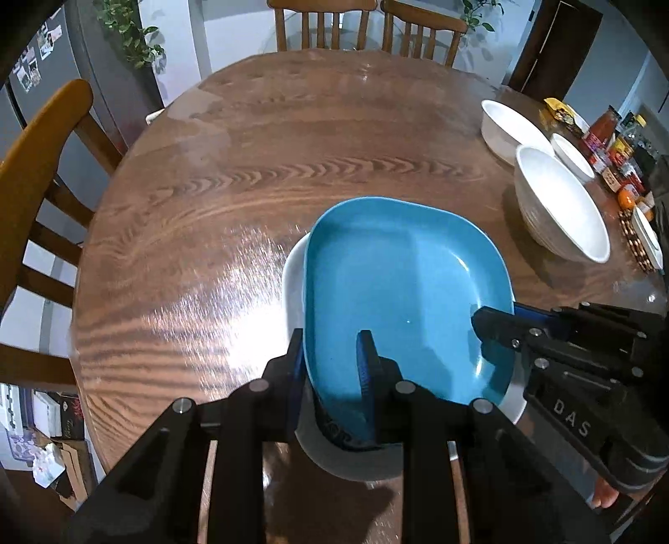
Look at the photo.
**What's the distance to the point at (495, 98) from the camera position?**
approx. 37.3 cm

**Which of these is closer to the viewer: the point at (128, 272) or the point at (345, 156)?**
the point at (128, 272)

**Please tell me the depth of the point at (537, 314) as seen from the camera.**
approx. 11.3 cm

**The point at (201, 287) and the point at (514, 327): which is further from the camera?**
the point at (201, 287)

**What depth does the camera see the point at (258, 327) at?**
approx. 14.9 cm

